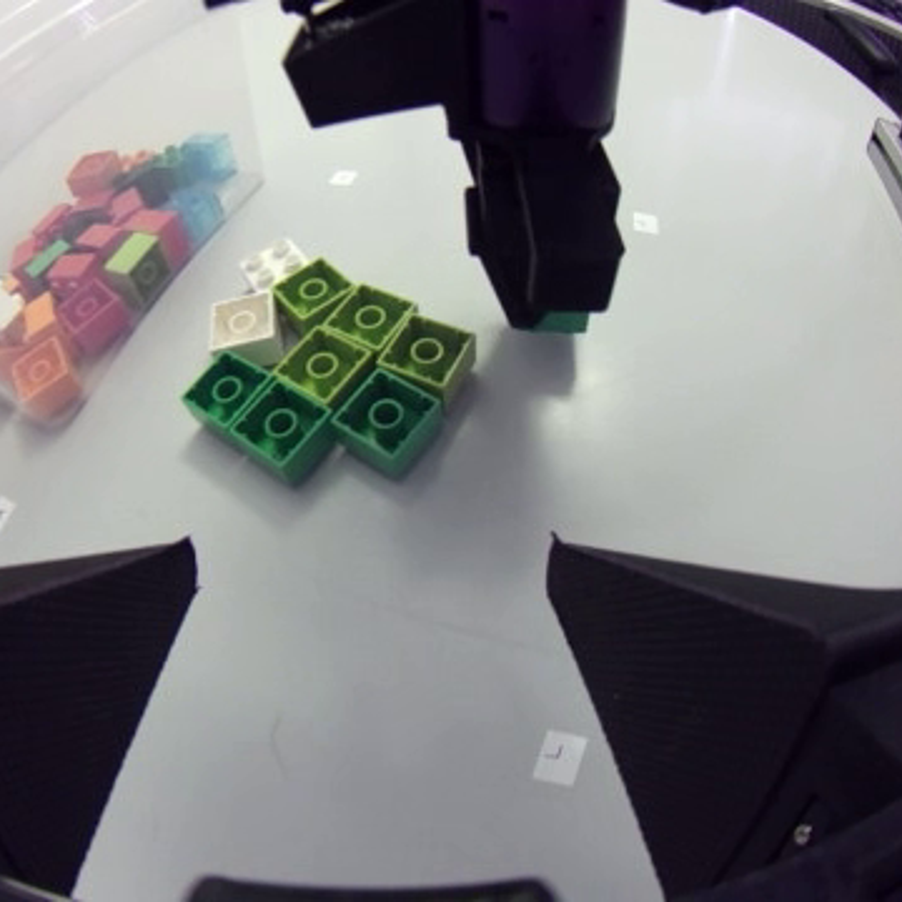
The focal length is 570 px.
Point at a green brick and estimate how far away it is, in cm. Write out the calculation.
Location: (389, 417)
Endpoints: (357, 393), (422, 449)
Span in the image = √((422 - 357)² + (449 - 393)²) = 86 px
Real span ≈ 3.6 cm
Depth = focal length × real span / span in the image = 570 × 3.6 / 86 = 23.9 cm
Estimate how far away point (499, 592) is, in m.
0.198
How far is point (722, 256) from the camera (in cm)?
27.2
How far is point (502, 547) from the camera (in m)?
0.207
